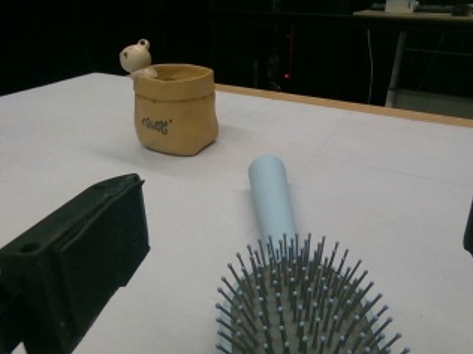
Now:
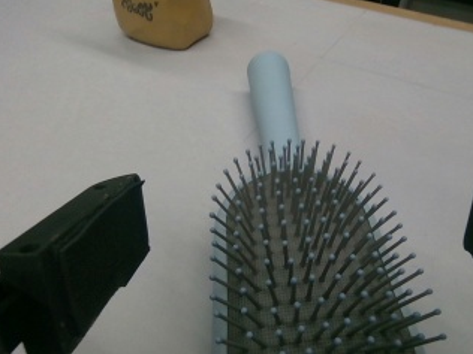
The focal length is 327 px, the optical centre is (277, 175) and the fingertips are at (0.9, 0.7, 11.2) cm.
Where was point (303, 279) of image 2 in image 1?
out of view
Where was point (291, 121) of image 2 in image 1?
[287, 216]
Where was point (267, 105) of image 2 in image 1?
[265, 202]
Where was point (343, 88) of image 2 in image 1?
[334, 182]
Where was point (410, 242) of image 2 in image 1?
[397, 322]
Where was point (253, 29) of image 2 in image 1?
[254, 134]
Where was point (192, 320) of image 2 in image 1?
out of view
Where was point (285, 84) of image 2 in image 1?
[281, 183]
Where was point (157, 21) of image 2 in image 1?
[171, 134]
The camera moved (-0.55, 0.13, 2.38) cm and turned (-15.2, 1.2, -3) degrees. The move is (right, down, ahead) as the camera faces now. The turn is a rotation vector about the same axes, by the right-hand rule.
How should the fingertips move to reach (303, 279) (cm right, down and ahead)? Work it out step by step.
Match in image 1: out of view, so can't triangulate
Depth ≈ 9.4 cm
Right of the camera = (x − centre x) × depth ÷ focal length = (303 − 277) × 9.4 ÷ 327 = 0.7 cm
Down from the camera = (y − centre y) × depth ÷ focal length = (279 − 175) × 9.4 ÷ 327 = 3.0 cm
From the fingertips = (right, down, depth) − fingertips = (0.7, 3.0, 9.4) − (0.9, 0.7, 11.2) = (-0.2, 2.3, -1.8) cm
Is that point where the fingertips would close? maybe
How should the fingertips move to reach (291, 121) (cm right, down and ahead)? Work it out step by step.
Match in image 1: (287, 216)
Lens distortion: small, but there's too little parallax to triangulate reliably
Depth ≈ 18.8 cm
Right of the camera = (x − centre x) × depth ÷ focal length = (291 − 277) × 18.8 ÷ 327 = 0.8 cm
Down from the camera = (y − centre y) × depth ÷ focal length = (121 − 175) × 18.8 ÷ 327 = -3.1 cm
From the fingertips = (right, down, depth) − fingertips = (0.8, -3.1, 18.8) − (0.9, 0.7, 11.2) = (-0.1, -3.8, 7.6) cm
Is that point where the fingertips would close? no
